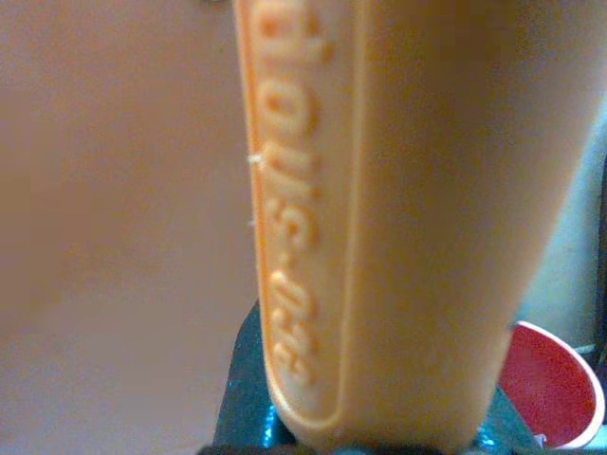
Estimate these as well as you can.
(1) Which of these two is further from the camera: the orange broom handle at pixel column 379, row 218, pixel column 573, row 314?
Solution: Pixel column 573, row 314
(2) Which has the larger depth value, pixel column 486, row 342 or pixel column 585, row 328?
Solution: Pixel column 585, row 328
(3) From the camera's point of view, is pixel column 495, row 220 or pixel column 251, row 399 farther away?
Solution: Pixel column 251, row 399
(4) What's the camera's distance to pixel column 397, row 430?
Solution: About 0.065 m
(5) Judging from the image, how far is the orange broom handle at pixel column 379, row 218 from pixel column 372, row 150?
Solution: About 0.009 m
(6) I need the actual distance from pixel column 251, row 399 to pixel column 573, row 314, not the on-screen one.
Solution: About 1.069 m
(7) Pixel column 372, row 150 is how far from the camera?
Solution: About 0.048 m
(8) How far apart, point to point, are pixel column 486, row 342 and pixel column 495, row 220?
Solution: About 0.022 m
